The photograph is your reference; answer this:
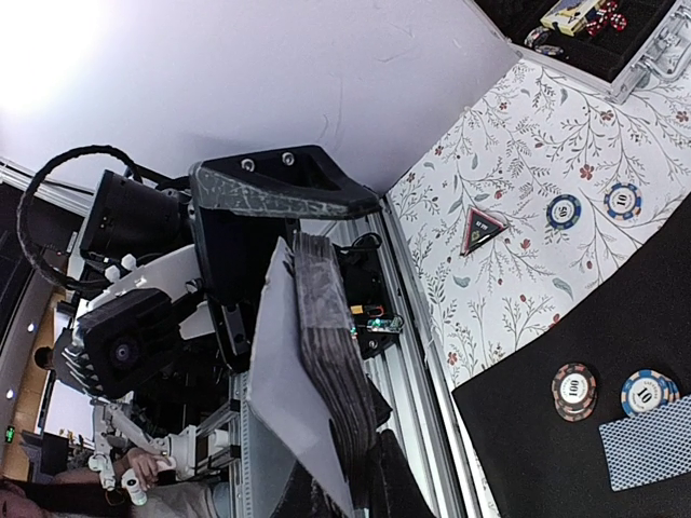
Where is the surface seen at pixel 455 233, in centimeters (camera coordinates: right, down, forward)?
(13.7, -3.0, 45.5)

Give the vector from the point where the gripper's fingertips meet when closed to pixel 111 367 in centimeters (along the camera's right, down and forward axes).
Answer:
(-9.8, -0.7, 3.2)

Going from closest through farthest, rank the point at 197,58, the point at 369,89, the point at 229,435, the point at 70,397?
the point at 197,58, the point at 369,89, the point at 229,435, the point at 70,397

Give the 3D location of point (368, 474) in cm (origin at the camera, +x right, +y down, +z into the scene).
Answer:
(0.5, 4.7, 7.0)

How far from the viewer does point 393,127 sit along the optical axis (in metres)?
0.592

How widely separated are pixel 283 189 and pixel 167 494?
1.063m

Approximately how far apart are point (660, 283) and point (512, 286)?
0.518ft

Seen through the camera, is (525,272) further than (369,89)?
No

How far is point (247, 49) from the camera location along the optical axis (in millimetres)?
464

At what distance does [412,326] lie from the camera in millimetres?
457

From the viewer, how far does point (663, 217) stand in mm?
243

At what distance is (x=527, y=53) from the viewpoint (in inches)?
16.22

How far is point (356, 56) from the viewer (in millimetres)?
496

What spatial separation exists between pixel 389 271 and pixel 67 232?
72.8 cm

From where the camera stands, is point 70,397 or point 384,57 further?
point 70,397

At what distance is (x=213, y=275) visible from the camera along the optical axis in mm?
172

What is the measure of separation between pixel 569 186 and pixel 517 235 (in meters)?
0.080

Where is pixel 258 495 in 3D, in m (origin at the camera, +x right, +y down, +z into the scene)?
(-0.170, 0.457, 0.590)

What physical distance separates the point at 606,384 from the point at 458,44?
0.504 m

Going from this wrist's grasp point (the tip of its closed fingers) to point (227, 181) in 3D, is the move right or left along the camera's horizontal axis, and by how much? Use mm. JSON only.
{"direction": "left", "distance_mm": 50}

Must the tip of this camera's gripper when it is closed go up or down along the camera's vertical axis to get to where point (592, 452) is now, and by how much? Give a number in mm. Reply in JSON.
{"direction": "down", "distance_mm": 110}

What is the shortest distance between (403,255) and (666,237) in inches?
13.71

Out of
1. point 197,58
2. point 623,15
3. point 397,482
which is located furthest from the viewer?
point 197,58

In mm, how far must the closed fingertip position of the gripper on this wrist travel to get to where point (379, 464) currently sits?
25

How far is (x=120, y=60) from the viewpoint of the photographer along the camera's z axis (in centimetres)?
43.1

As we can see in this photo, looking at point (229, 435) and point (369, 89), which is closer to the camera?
point (369, 89)

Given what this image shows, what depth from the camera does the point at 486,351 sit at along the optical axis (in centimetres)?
35.8
